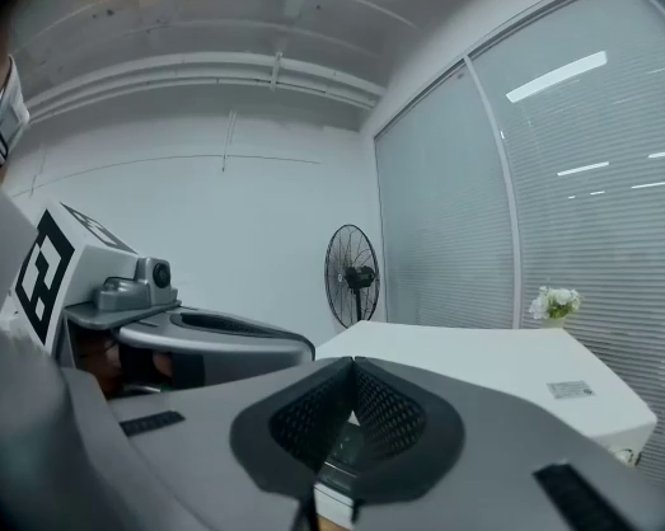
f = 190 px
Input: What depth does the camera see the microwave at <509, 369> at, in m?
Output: Looks like 0.151 m.
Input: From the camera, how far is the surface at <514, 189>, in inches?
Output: Somewhere near 23.3 in.
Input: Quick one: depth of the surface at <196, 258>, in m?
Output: It's roughly 1.410 m from the lens.
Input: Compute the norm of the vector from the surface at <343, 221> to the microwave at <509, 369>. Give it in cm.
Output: Somewhere around 173.4 cm.
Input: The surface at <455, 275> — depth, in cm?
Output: Somewhere near 95.1 cm.
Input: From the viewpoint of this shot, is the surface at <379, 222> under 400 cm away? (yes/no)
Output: yes
